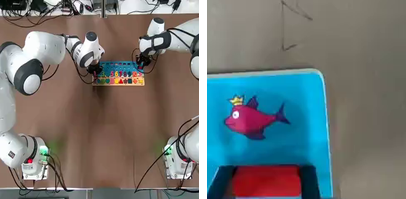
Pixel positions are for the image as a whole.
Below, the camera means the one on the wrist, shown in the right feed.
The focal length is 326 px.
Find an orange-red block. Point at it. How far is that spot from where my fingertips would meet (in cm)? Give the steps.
Where the fingertips would meet: at (269, 179), depth: about 15.6 cm
Orange-red block: at (266, 182), depth: about 15.4 cm
Ahead = object depth - fingertip depth = 15.4 - 15.6 = -0.2 cm
Right of the fingertips: about -0.1 cm
Down from the fingertips: about 0.1 cm
Distance = sqrt(ahead^2 + right^2 + down^2) = sqrt((-0.2)^2 + (-0.1)^2 + 0.1^2) = 0.2 cm
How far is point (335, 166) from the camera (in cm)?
16.1
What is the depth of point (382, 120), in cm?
15.2
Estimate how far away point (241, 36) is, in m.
0.15
